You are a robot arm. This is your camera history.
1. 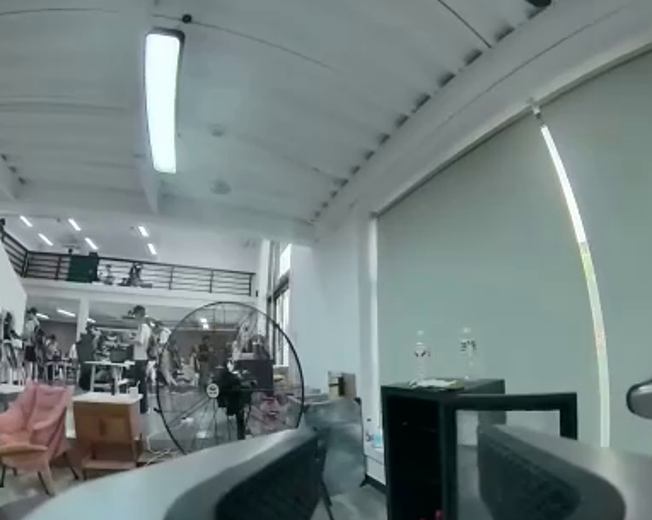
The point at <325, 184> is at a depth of 3080 millimeters.
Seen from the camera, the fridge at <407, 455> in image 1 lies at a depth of 883 millimeters.
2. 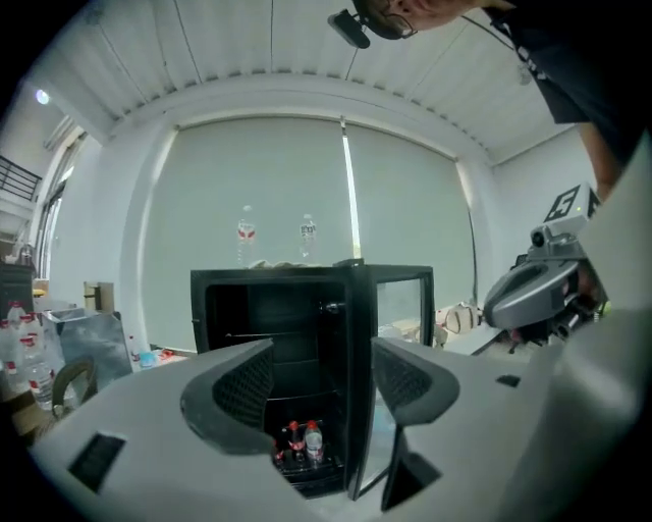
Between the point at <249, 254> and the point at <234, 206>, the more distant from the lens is the point at <234, 206>.
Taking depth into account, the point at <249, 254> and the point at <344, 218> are 914 millimeters apart.
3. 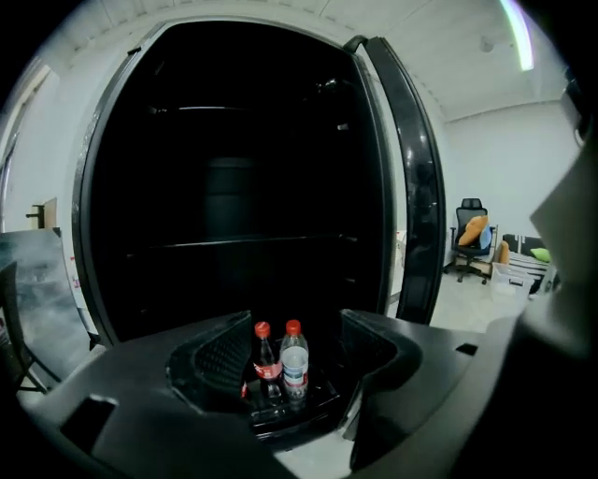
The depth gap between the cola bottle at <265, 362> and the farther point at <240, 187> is 135 millimeters.
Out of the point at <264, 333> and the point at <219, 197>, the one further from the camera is the point at <219, 197>.
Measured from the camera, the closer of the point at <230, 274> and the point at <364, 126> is the point at <364, 126>.
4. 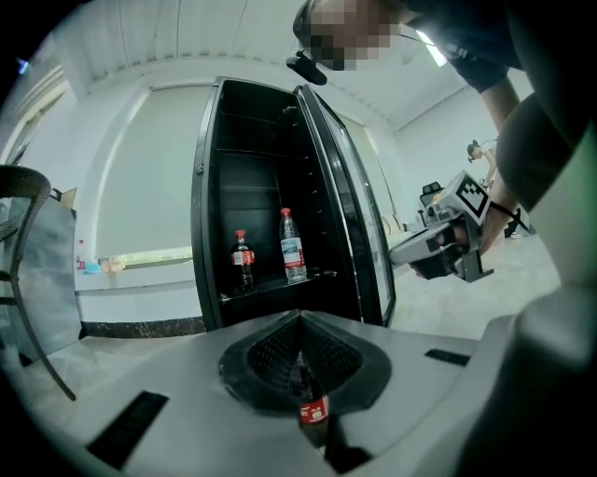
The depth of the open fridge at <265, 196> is 642 millimeters.
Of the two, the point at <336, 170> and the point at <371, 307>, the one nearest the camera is the point at <371, 307>.
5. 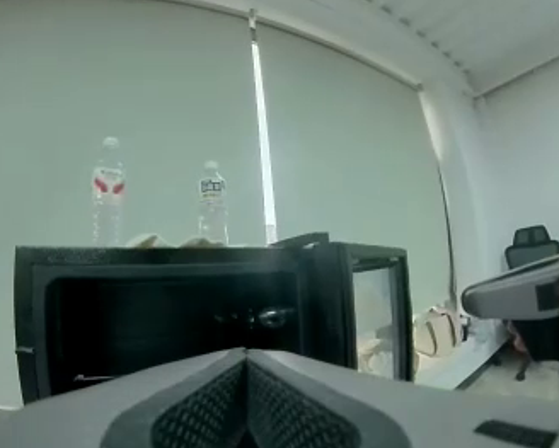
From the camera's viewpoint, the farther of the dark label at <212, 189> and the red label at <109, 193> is the dark label.
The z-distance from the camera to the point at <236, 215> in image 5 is 1170 millimeters.
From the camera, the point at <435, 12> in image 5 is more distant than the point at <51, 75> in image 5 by 881 millimeters.
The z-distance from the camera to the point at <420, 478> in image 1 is 851 millimeters.
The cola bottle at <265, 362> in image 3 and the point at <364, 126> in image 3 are 485 millimeters apart.
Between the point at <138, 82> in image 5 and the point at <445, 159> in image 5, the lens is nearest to the point at <138, 82> in image 5.
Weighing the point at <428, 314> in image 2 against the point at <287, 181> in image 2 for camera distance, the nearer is the point at <428, 314> in image 2.
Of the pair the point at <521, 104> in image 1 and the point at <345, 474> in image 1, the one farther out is the point at <345, 474> in image 1.
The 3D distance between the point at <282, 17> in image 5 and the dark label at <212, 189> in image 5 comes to 1667 millimeters.
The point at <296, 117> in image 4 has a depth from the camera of 494 millimeters.
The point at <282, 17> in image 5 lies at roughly 1491 millimeters from the camera.
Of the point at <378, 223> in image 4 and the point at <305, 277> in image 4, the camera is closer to the point at <305, 277> in image 4.
